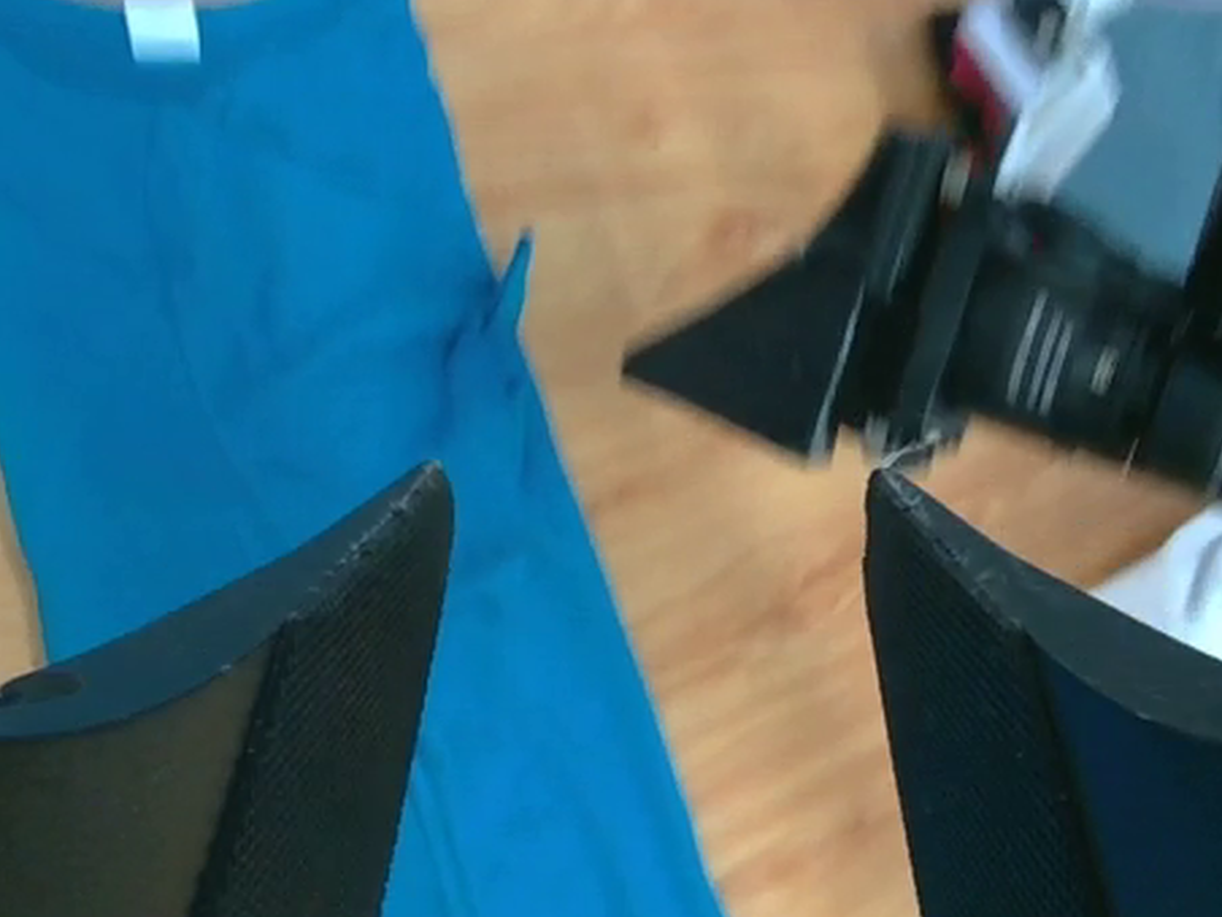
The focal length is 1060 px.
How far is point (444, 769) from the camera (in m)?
0.398
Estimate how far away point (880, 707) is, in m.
0.520
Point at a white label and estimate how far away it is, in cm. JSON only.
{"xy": [160, 14], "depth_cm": 42.6}
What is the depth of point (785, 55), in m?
0.618
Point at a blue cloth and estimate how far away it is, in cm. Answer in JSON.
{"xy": [225, 298], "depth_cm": 40.3}
